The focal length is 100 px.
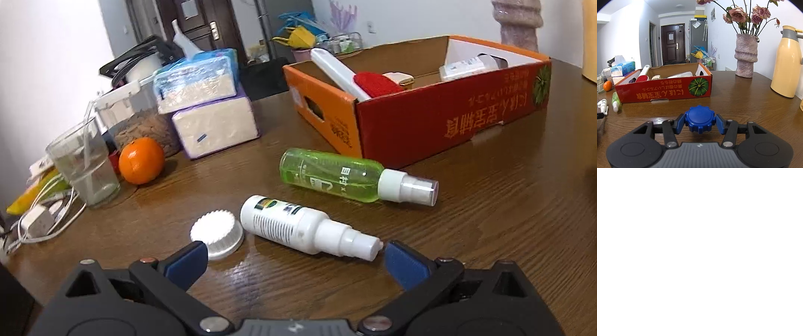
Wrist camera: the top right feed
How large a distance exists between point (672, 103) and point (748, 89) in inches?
11.63

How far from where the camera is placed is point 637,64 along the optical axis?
225.2 centimetres

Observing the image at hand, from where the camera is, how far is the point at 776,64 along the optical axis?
1.049 feet

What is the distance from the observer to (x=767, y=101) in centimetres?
27.5

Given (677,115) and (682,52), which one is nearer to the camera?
(677,115)

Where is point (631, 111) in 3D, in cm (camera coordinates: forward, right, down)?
(22.9, -20.7, 5.3)

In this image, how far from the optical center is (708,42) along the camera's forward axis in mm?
2629

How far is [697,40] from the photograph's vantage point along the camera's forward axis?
2.66 metres

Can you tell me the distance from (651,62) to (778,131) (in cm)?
386.7

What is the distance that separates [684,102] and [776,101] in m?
0.33

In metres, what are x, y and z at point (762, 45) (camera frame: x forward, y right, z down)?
(0.598, 0.511, -0.398)

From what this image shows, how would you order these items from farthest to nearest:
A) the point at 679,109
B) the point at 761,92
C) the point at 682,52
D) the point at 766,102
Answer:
the point at 682,52 > the point at 761,92 > the point at 766,102 > the point at 679,109

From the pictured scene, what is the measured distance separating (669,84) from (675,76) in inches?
2.78

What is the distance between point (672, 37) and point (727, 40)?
371.5 cm

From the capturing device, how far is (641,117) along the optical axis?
210 millimetres

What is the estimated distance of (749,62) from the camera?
448 mm

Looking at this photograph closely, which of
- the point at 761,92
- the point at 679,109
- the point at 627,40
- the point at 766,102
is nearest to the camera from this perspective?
the point at 679,109

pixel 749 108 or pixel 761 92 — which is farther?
pixel 761 92

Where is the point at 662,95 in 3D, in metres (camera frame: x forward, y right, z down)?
(0.274, -0.114, 0.008)

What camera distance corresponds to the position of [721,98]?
29.5 centimetres

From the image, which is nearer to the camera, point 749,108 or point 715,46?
point 749,108

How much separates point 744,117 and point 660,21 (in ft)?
16.91

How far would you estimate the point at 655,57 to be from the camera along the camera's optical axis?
11.539 feet
